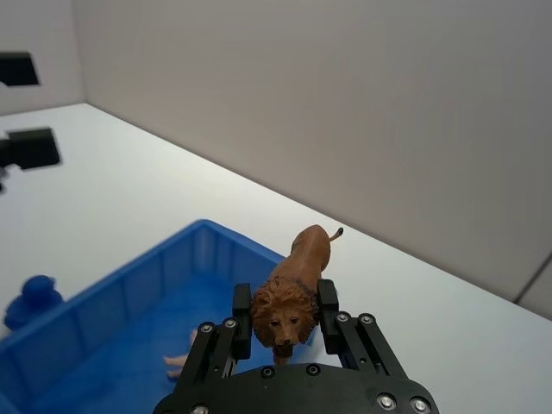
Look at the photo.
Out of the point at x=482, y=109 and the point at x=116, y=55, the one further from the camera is the point at x=116, y=55.
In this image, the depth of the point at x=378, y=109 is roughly 0.469m.
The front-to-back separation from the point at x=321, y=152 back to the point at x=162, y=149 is 0.140m.
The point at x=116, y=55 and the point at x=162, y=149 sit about 0.235m from each other.
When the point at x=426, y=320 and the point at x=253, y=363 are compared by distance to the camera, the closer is the point at x=253, y=363.
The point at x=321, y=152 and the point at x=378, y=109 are 0.113m apart.
